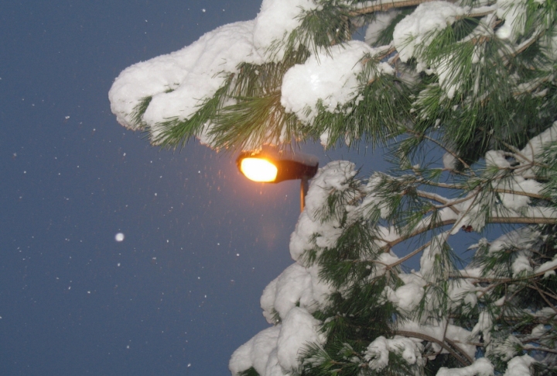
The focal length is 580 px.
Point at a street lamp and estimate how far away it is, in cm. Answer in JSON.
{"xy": [278, 167], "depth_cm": 436.3}
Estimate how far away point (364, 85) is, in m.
2.46
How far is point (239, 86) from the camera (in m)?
2.87
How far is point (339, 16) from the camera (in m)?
2.56
